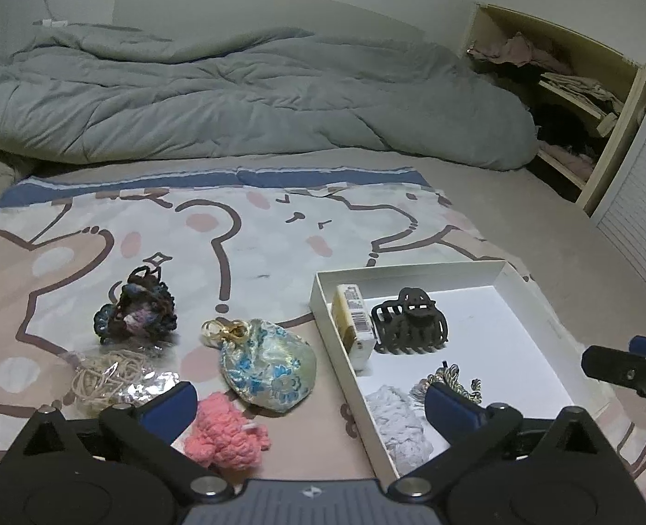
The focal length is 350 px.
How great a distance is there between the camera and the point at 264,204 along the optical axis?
1.743ft

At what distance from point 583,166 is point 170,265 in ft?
4.415

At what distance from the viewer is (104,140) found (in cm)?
54.8

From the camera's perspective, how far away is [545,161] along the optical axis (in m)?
1.074

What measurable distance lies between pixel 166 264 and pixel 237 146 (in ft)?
1.264

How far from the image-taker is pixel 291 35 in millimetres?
936

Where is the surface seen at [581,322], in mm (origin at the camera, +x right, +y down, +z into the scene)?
(504, 97, 527)

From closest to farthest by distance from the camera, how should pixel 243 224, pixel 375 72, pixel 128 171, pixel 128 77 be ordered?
pixel 243 224, pixel 128 171, pixel 128 77, pixel 375 72

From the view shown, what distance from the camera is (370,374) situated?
34.1 centimetres

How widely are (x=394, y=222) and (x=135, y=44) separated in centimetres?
84.0

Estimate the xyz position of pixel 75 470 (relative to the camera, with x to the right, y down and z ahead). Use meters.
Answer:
(-0.052, 0.042, 0.049)

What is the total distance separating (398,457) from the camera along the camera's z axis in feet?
0.788

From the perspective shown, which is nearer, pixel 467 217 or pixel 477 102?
pixel 467 217

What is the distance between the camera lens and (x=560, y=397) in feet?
1.174

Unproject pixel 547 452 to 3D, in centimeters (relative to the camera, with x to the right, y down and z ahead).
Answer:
(5.5, 4.3, 6.1)

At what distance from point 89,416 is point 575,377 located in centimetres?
55.3

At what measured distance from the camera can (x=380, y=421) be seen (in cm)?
26.3

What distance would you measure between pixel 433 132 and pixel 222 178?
615mm

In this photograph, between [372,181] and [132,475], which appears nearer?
[132,475]

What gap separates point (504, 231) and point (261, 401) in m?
0.649

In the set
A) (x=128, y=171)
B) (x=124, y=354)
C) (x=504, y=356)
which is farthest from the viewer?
(x=128, y=171)

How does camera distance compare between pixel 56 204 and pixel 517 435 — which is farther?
pixel 56 204

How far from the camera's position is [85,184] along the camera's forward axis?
0.496 m
